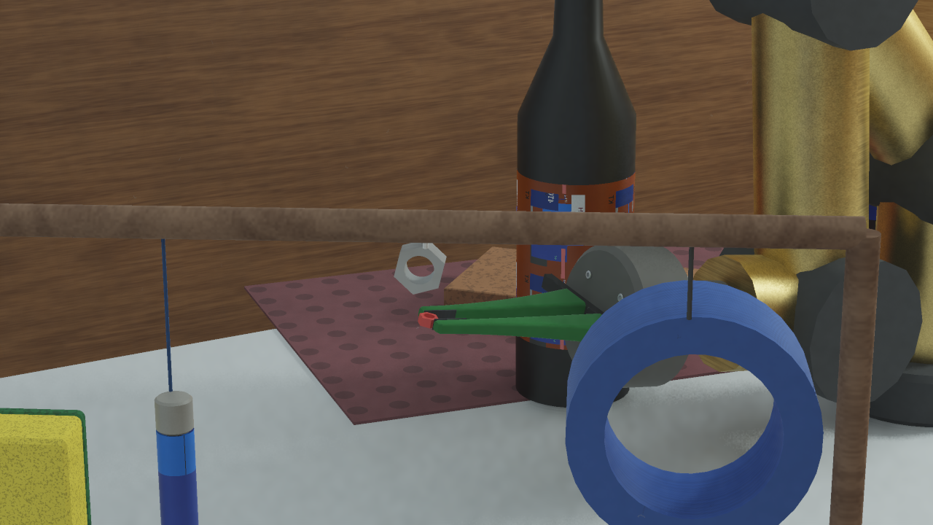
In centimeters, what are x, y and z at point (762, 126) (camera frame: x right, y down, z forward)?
(17.5, -8.0, 118.5)

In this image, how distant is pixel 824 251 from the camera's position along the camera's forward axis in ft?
3.894

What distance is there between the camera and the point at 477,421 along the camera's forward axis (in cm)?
128.3

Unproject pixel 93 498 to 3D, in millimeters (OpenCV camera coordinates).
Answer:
(-218, 138, 1174)

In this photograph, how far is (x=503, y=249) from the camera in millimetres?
1535

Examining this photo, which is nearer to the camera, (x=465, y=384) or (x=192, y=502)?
(x=192, y=502)

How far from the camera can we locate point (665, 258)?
1144 millimetres

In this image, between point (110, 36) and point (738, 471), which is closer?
point (738, 471)

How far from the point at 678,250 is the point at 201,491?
563 mm

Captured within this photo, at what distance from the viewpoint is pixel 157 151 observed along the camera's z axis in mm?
1747

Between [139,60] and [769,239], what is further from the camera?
[139,60]

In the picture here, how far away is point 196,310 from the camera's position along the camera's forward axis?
1.808 metres

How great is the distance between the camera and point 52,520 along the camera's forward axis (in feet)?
2.885

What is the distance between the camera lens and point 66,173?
5.618ft

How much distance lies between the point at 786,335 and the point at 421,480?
384 mm

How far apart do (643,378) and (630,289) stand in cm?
5.4

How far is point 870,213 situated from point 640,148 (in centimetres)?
42.5
